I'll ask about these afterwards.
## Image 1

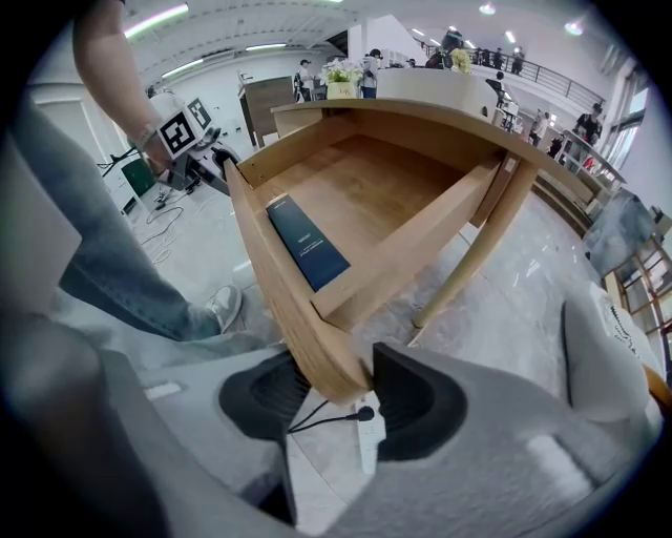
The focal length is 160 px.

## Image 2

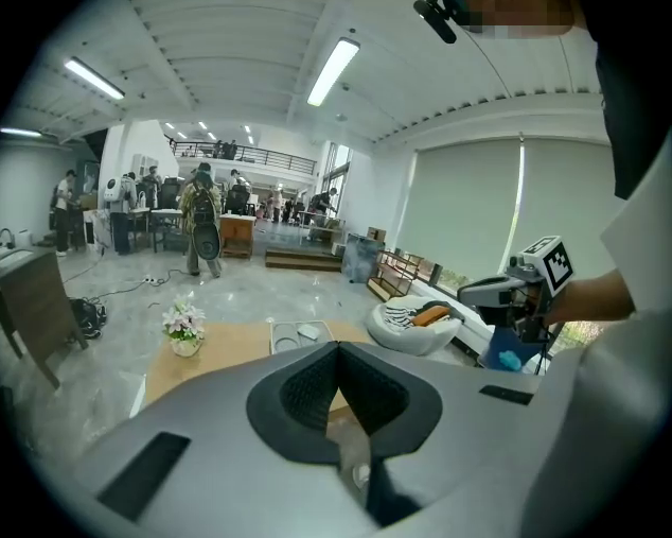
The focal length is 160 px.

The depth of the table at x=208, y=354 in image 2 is 51.4 cm.
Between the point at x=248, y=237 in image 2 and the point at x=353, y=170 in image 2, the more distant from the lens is the point at x=353, y=170 in image 2.
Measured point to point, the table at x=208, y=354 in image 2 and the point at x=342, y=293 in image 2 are 197.5 cm apart.
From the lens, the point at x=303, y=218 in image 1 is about 19.0 cm away.
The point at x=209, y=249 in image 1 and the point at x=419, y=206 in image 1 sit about 85.6 cm from each other.
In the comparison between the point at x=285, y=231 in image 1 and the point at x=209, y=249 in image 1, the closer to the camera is the point at x=285, y=231 in image 1.
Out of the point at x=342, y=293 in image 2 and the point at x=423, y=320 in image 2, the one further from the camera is the point at x=342, y=293 in image 2.
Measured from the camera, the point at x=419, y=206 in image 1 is 18.9 cm away.
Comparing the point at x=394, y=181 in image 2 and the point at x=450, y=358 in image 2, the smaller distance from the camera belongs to the point at x=450, y=358 in image 2.
